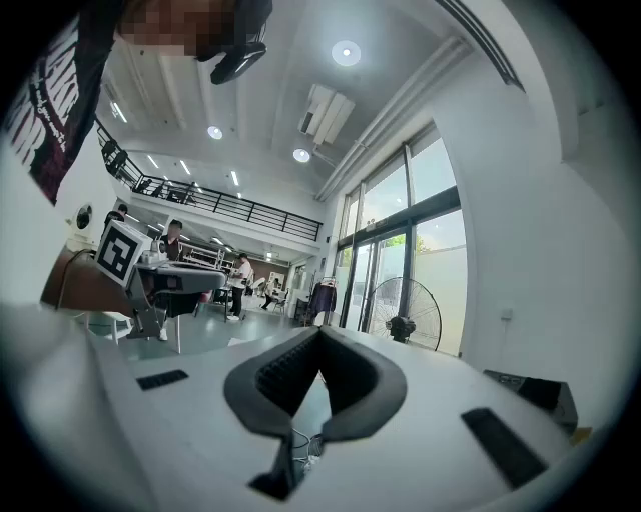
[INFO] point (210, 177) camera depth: 5.241m.
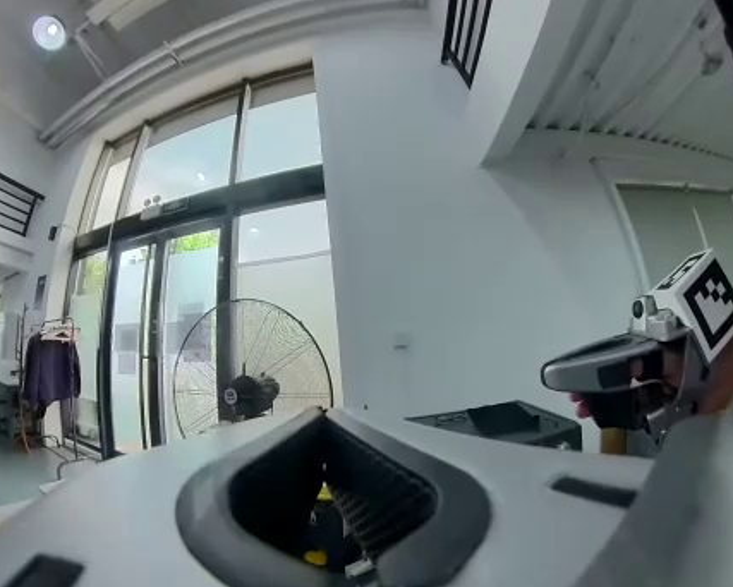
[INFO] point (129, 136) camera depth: 2.437m.
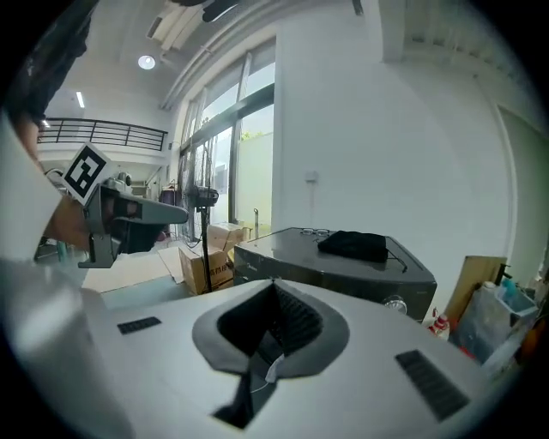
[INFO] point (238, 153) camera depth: 1.867m.
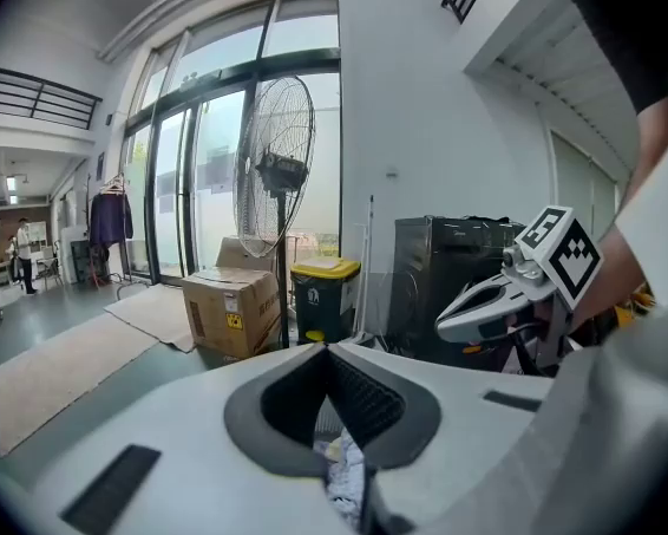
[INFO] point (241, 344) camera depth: 0.897m.
